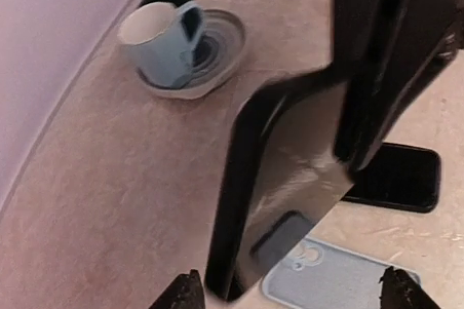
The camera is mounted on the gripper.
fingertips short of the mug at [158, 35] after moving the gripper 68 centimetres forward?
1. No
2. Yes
1
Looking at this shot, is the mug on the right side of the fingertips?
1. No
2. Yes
1
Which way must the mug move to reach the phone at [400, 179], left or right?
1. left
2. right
2
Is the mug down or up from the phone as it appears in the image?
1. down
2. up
2
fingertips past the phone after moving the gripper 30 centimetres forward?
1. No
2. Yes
2
